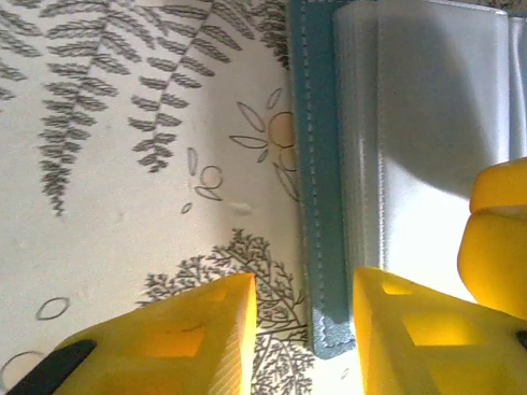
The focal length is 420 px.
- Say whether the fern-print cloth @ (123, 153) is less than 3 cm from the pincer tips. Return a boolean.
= False
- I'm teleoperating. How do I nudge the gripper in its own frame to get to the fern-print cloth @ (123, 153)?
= Left by 4.3 cm, up by 2.5 cm, forward by 1.8 cm
